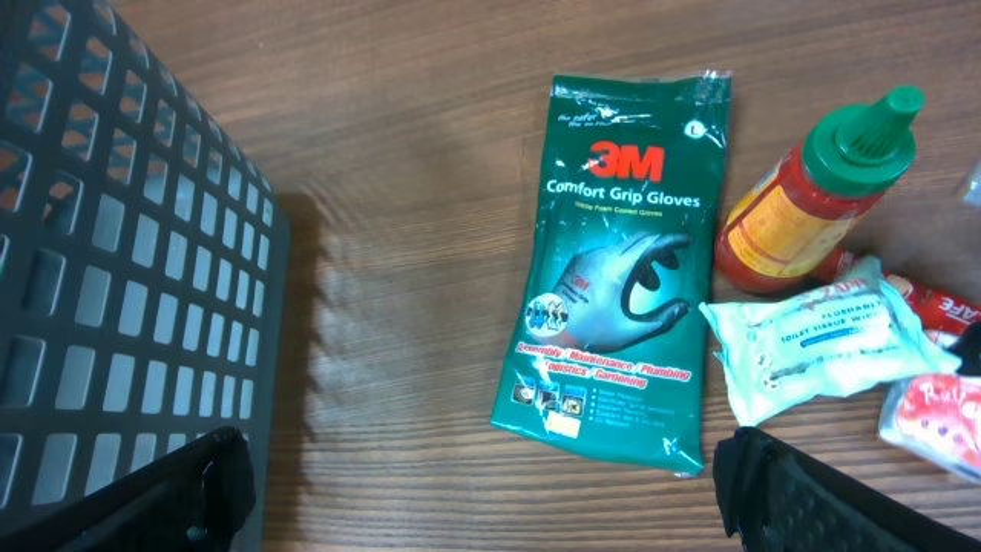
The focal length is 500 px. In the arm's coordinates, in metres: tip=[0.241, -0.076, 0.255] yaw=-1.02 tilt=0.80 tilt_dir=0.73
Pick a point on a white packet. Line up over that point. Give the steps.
White packet: pixel (830, 342)
Going straight down, the gripper lands at: (558, 450)
Offset right in the picture ≈ 0.168 m
Offset up in the picture ≈ 0.062 m
Picture right, in the arm's axes = (cos(yaw), sin(yaw)) = (cos(-1.02), sin(-1.02)) = (0.523, -0.852)
Picture up, in the arm's axes = (-sin(yaw), cos(yaw)) = (0.852, 0.523)
Move = offset right * picture right + offset up * picture up = 0.168 * (0.523, -0.852) + 0.062 * (0.852, 0.523) = (0.141, -0.111) m
New position = tip + move = (0.241, -0.076) + (0.141, -0.111) = (0.382, -0.187) m
Length of the move = sqrt(0.141^2 + (-0.111)^2) = 0.179 m
Lined up already (within 0.02 m)? 0.179 >= 0.02, so no
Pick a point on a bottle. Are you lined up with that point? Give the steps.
Bottle: pixel (794, 215)
Going straight down, the gripper lands at: (558, 450)
Offset right in the picture ≈ 0.130 m
Offset up in the picture ≈ 0.114 m
Picture right, in the arm's axes = (cos(yaw), sin(yaw)) = (cos(-1.02), sin(-1.02)) = (0.523, -0.852)
Picture up, in the arm's axes = (-sin(yaw), cos(yaw)) = (0.852, 0.523)
Move = offset right * picture right + offset up * picture up = 0.130 * (0.523, -0.852) + 0.114 * (0.852, 0.523) = (0.165, -0.051) m
New position = tip + move = (0.241, -0.076) + (0.165, -0.051) = (0.406, -0.127) m
Length of the move = sqrt(0.165^2 + (-0.051)^2) = 0.173 m
Lined up (within 0.02 m)? 0.173 >= 0.02, so no
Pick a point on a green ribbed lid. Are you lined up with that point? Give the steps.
Green ribbed lid: pixel (860, 146)
Going straight down, the gripper lands at: (558, 450)
Offset right in the picture ≈ 0.141 m
Offset up in the picture ≈ 0.123 m
Picture right, in the arm's axes = (cos(yaw), sin(yaw)) = (cos(-1.02), sin(-1.02)) = (0.523, -0.852)
Picture up, in the arm's axes = (-sin(yaw), cos(yaw)) = (0.852, 0.523)
Move = offset right * picture right + offset up * picture up = 0.141 * (0.523, -0.852) + 0.123 * (0.852, 0.523) = (0.179, -0.056) m
New position = tip + move = (0.241, -0.076) + (0.179, -0.056) = (0.420, -0.132) m
Length of the move = sqrt(0.179^2 + (-0.056)^2) = 0.188 m
Lined up (within 0.02 m)? 0.188 >= 0.02, so no
